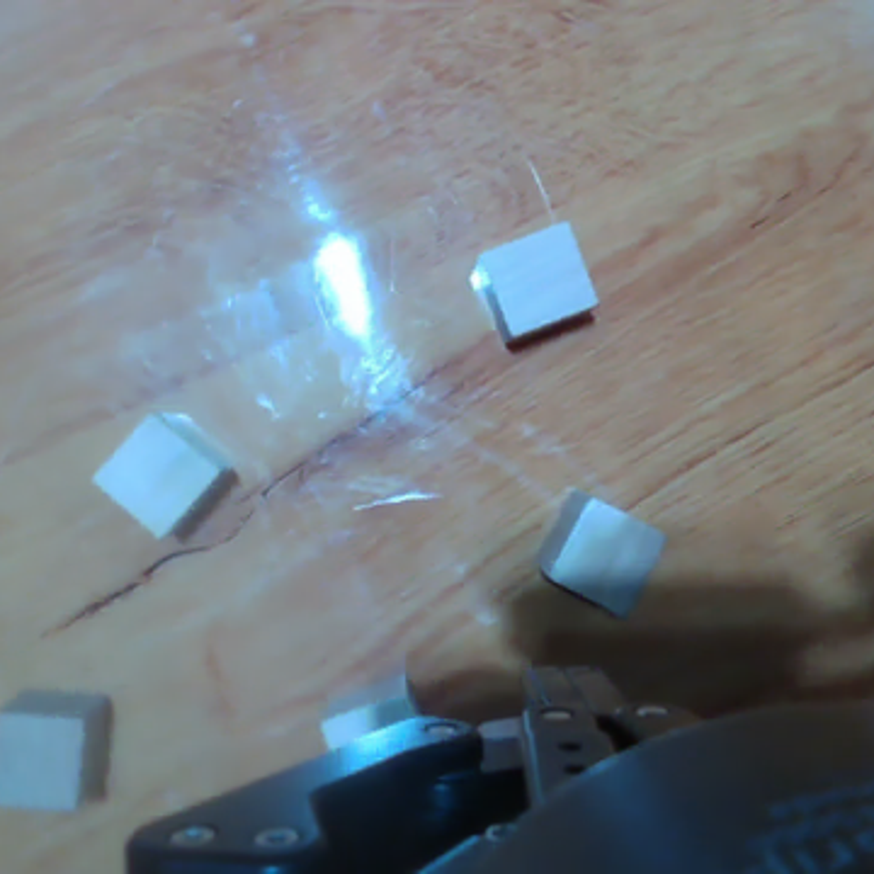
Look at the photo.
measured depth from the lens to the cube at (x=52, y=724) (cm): 35.4
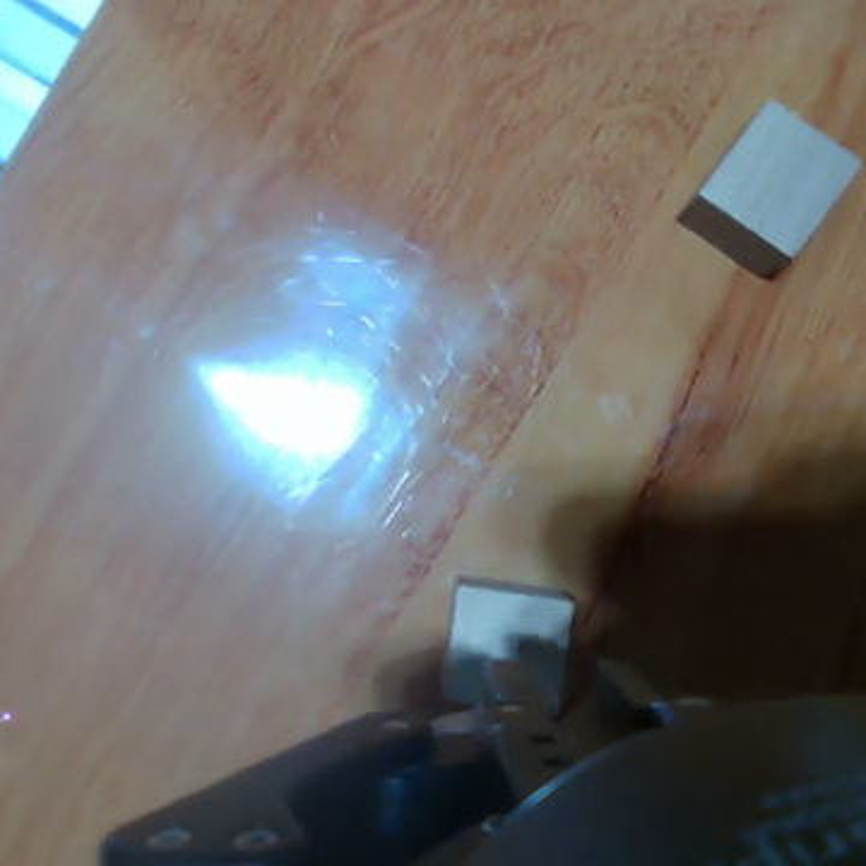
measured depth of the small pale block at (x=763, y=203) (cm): 27.7
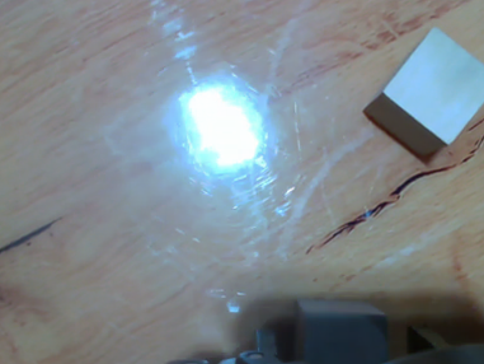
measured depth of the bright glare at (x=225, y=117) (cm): 22.9
